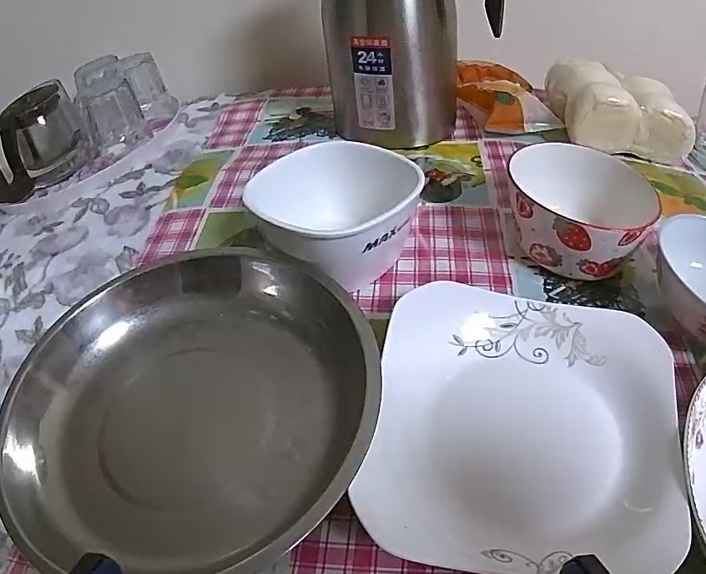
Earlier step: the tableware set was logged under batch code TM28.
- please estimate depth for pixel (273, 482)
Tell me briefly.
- Depth: 24.9 centimetres.
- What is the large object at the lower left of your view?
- It is a round, shallow stainless steel dish.
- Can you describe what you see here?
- A table with patterned coverings holds a metal dish, a white plate, several bowls, a metal jug, some clear glassware and a few other items.
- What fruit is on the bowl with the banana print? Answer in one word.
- Strawberries
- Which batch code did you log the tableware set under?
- The tableware set was logged under batch code TM28.
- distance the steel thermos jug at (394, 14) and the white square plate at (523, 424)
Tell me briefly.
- About 35.7 centimetres apart.
